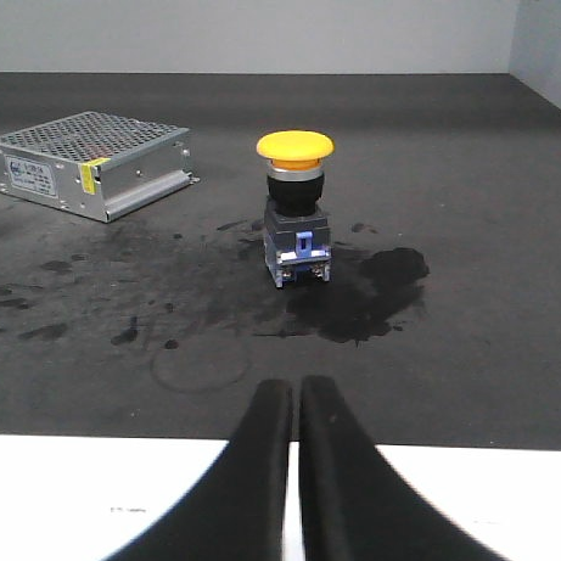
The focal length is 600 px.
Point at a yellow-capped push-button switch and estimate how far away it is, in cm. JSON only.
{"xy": [291, 149], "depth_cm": 29.9}
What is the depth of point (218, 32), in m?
0.84
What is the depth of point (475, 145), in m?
0.56
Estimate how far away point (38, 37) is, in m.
0.86
